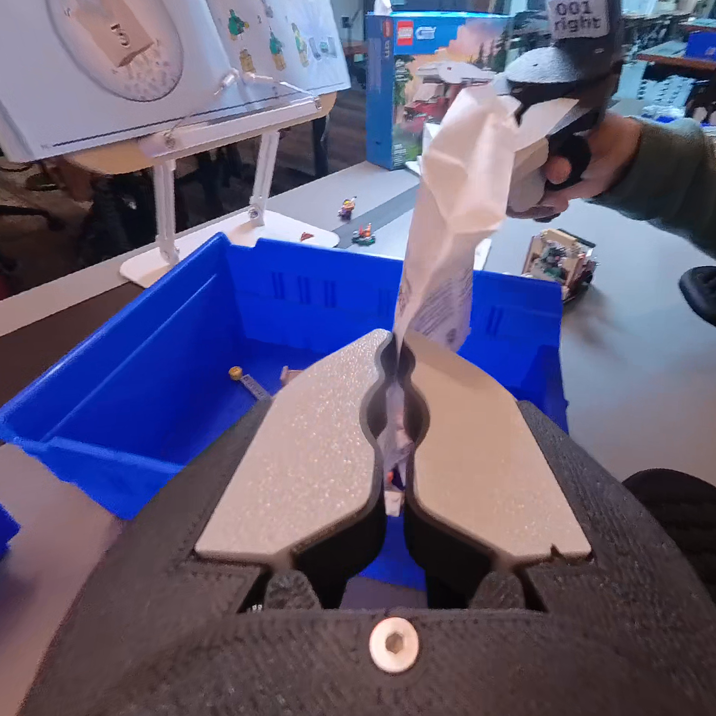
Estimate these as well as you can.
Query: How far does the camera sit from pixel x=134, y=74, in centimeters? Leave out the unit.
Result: 32.7
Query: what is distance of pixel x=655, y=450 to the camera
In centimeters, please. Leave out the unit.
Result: 30.3
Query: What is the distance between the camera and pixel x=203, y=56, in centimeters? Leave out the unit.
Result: 35.8
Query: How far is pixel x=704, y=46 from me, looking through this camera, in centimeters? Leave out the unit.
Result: 221.4
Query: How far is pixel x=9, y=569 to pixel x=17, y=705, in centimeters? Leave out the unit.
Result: 7.5
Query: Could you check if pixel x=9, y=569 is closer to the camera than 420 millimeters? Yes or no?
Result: yes
